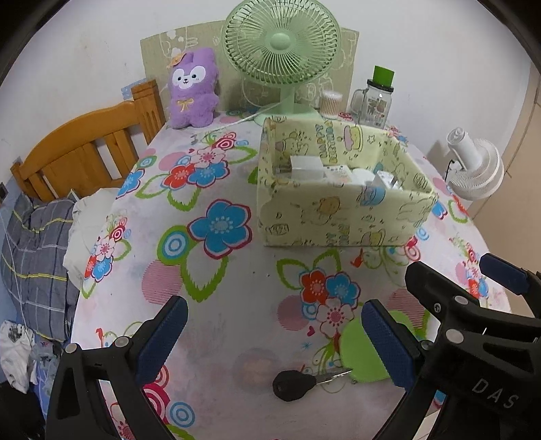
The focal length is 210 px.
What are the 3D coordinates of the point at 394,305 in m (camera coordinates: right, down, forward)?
(0.143, 0.095, 0.196)

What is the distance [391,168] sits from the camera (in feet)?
0.865

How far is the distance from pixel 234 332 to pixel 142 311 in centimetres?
11.0

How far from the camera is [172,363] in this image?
0.509 feet

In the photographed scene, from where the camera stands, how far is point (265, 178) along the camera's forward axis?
0.571 ft

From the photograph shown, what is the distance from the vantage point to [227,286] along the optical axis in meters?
0.214

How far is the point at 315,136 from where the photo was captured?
28.4cm

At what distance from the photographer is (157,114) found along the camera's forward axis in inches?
19.12

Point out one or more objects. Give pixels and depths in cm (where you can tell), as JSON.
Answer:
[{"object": "wooden chair", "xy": [83, 149]}, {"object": "key", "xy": [295, 390], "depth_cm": 13.7}, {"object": "case", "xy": [359, 351], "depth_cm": 16.1}]

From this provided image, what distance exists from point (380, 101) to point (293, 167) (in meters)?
0.359

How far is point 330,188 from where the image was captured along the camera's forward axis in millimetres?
170

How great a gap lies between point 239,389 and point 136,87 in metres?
0.678

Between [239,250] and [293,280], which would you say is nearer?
[293,280]

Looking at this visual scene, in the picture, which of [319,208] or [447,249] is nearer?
[319,208]

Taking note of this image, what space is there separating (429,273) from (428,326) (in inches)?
6.74

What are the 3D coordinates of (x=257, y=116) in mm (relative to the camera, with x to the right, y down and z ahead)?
(-33, -261, 484)

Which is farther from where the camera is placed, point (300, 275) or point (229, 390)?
point (300, 275)

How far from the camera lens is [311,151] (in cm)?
30.2
